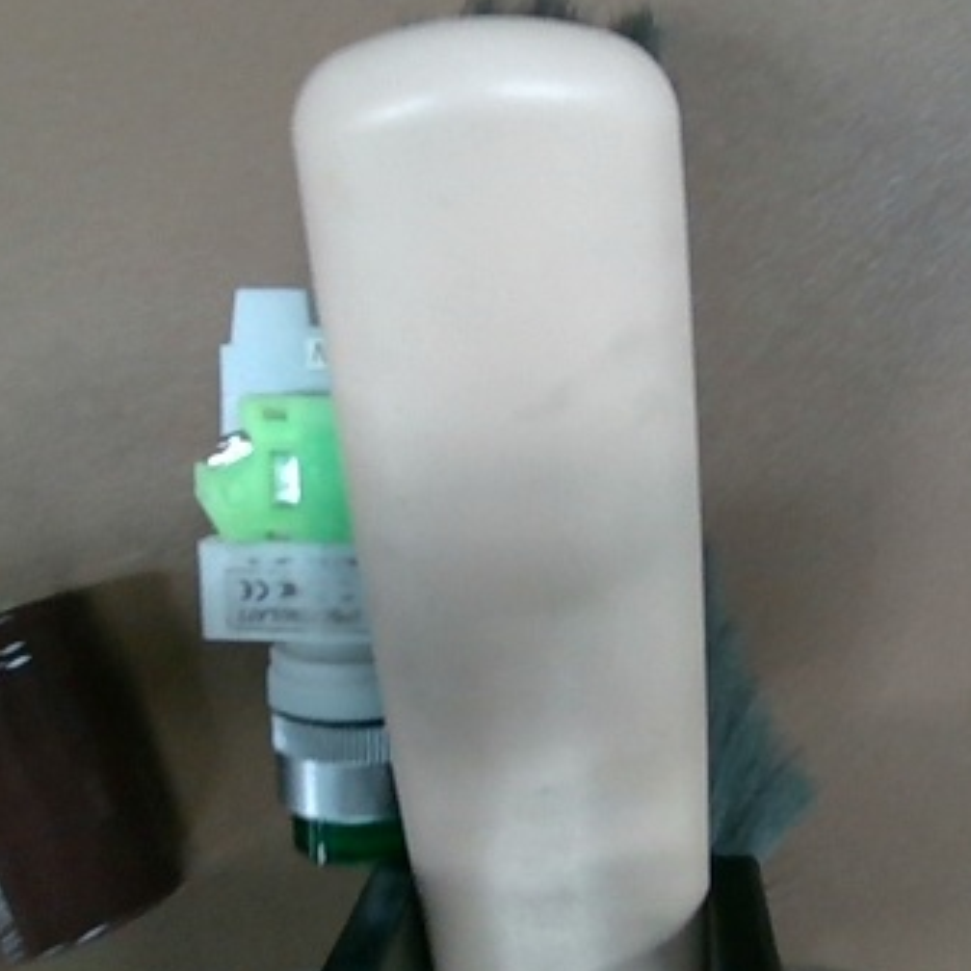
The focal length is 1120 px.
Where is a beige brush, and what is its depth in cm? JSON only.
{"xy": [512, 504], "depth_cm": 11.7}
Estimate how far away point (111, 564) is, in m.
0.187
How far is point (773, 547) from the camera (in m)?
0.175
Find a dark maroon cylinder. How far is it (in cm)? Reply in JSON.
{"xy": [36, 778], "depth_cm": 17.3}
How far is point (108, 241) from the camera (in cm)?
18.0
